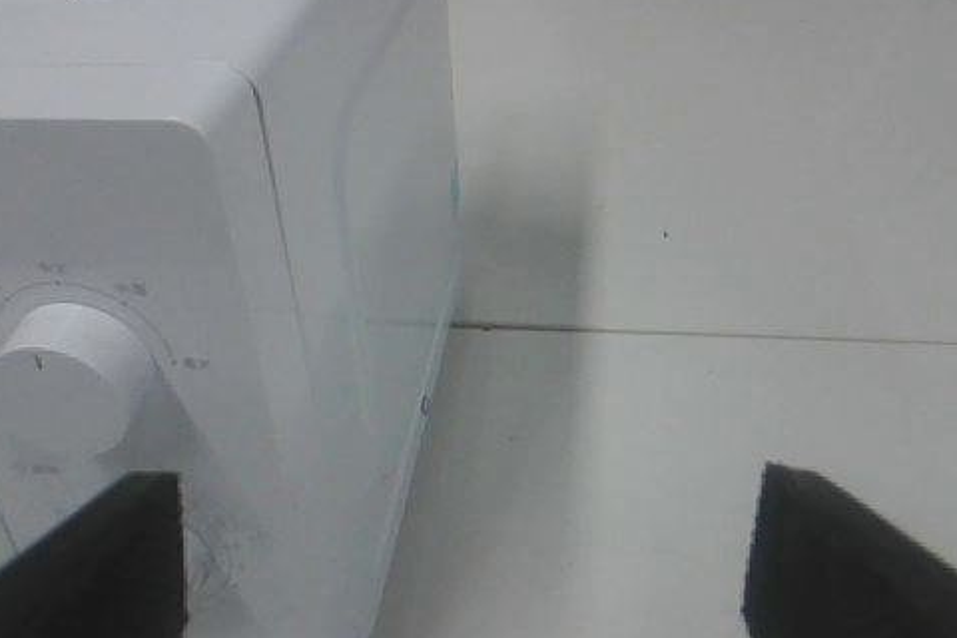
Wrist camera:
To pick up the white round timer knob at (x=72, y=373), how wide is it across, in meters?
0.035

